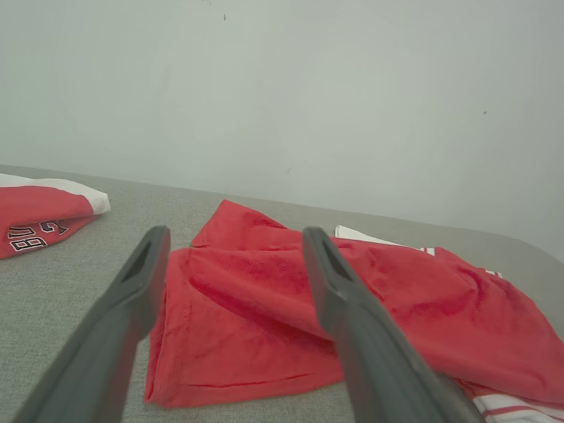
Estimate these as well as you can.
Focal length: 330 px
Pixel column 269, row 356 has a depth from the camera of 23cm.
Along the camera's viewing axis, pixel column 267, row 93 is 64cm out.
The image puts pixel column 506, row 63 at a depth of 75cm.
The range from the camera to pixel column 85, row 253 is 28cm.
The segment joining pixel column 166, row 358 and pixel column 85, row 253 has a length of 15cm.
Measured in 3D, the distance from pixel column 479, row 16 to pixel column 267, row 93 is 43cm.
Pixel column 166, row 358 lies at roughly 19cm from the camera.
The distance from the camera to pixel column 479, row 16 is 69cm.
